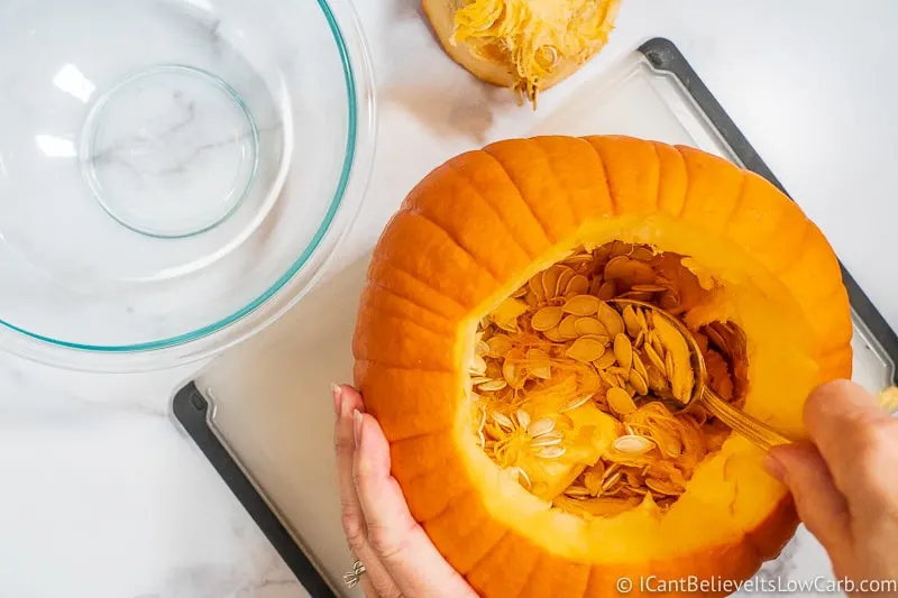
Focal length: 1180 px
d(the metal spoon @ column 708, row 395, the spot at pixel column 564, row 300) (meters):
0.086
d(the spot at pixel column 790, row 51, the spot at pixel column 162, row 137) (meters):
0.358
sensor-to-metal spoon distance (meters):
0.556
the spot at pixel column 162, row 137 range from camera (meters):
0.654
sensor-to-spot at pixel column 821, row 267 distance (meters):
0.534
the spot at pixel column 790, row 51 depth value (meters):
0.675
the spot at pixel column 564, row 300 camera range (meters):
0.590
